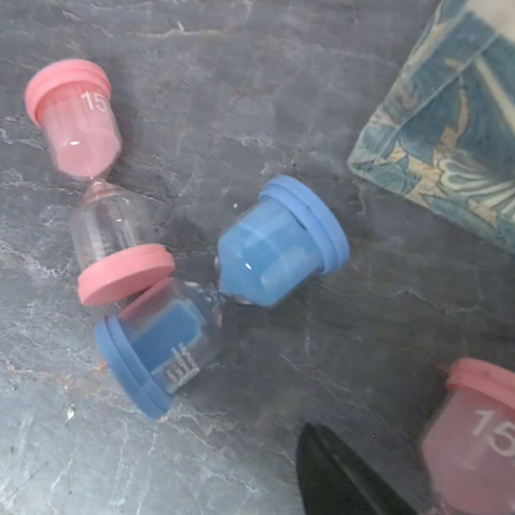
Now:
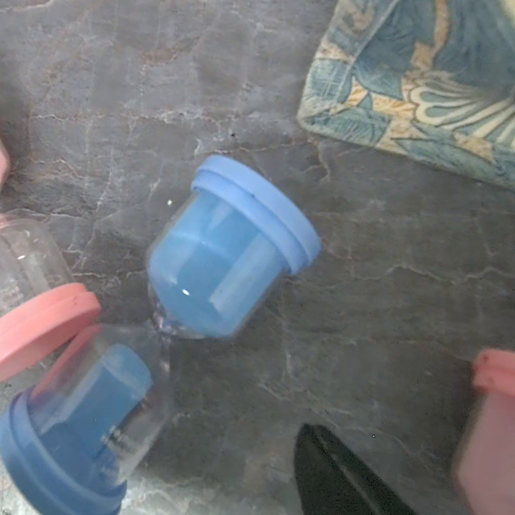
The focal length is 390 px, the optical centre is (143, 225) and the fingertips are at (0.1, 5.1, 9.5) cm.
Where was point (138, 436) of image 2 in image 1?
[197, 358]
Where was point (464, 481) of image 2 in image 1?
[425, 449]
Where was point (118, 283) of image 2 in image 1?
[185, 257]
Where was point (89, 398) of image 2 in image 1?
[164, 323]
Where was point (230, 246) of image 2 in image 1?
[280, 244]
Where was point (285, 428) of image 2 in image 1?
[296, 391]
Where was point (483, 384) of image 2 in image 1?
[453, 381]
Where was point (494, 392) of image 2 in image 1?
[459, 387]
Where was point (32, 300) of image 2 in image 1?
[131, 249]
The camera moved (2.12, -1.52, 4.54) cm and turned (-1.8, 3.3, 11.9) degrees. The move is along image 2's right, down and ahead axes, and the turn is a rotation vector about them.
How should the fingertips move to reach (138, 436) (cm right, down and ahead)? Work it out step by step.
In image 1: (197, 358)
Lens distortion: small
Without the rotation = (197, 358) rotated by (1.8, -3.3, -11.9) degrees = (198, 332)
Shift in y = 332 − 436 = -104 px
Pixels from centre = 332 − 225 = 107 px
Depth = (focal length × move down − pixels from centre × move ahead) / shift = (390 × (-1.52) − 107 × 4.54) / (-104) = (-592.8 − 485.78) / (-104) = -1078.58 / (-104) = 10.4 cm
Right of the camera ≈ -0.1 cm
Down from the camera ≈ 5.2 cm
Offset = (right, down, depth) − fingertips = (-0.1, 5.2, 10.4) − (0.1, 5.1, 9.5) = (-0.2, 0.1, 0.9) cm
If I closed now, would that point be between the fingertips? maybe
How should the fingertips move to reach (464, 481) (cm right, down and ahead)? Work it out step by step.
In image 1: (425, 449)
Lens distortion: small
Without the rotation = (425, 449) rotated by (1.8, -3.3, -11.9) degrees = (425, 368)
Shift in y = 368 − 481 = -113 px
Pixels from centre = 368 − 225 = 143 px
Depth = (focal length × move down − pixels from centre × move ahead) / shift = (390 × (-1.52) − 143 × 4.54) / (-113) = (-592.8 − 649.22) / (-113) = -1242.02 / (-113) = 11.0 cm
Right of the camera ≈ 9.1 cm
Down from the camera ≈ 6.8 cm
Offset = (right, down, depth) − fingertips = (9.1, 6.8, 11.0) − (0.1, 5.1, 9.5) = (9.0, 1.7, 1.5) cm
If I closed now, would that point be between the fingertips? no
